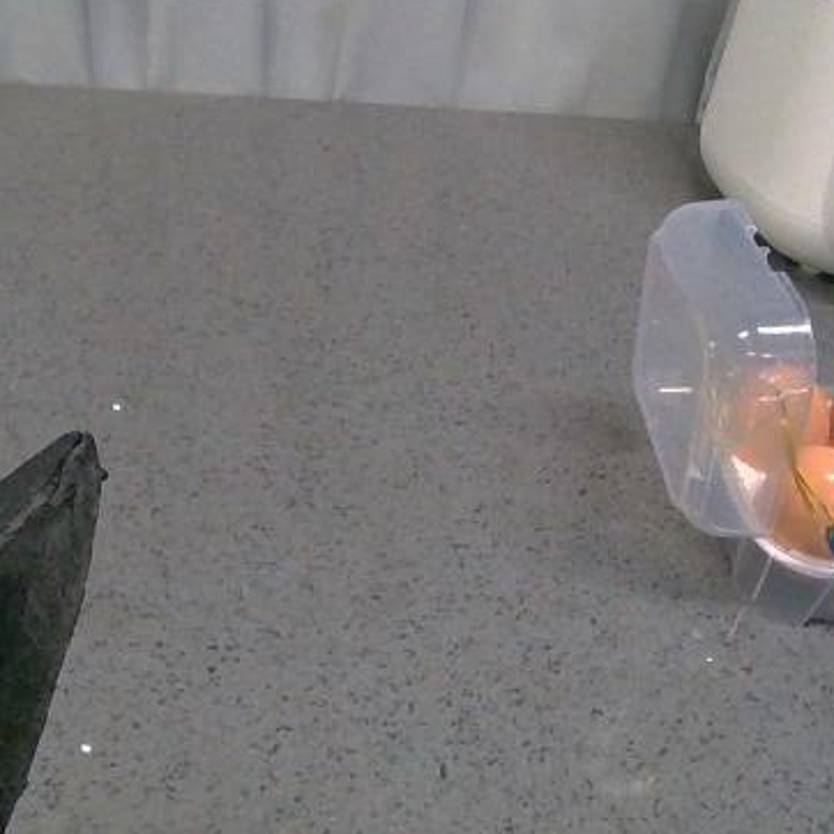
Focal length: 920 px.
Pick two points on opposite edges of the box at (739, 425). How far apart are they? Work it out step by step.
True span ≈ 16.3 cm
Endpoints: (684, 205), (790, 623)
Span in pixels = √((790 - 684)² + (623 - 205)²) = 431 px
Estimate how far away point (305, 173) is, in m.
0.639
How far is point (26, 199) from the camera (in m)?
0.588
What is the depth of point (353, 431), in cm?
41.8
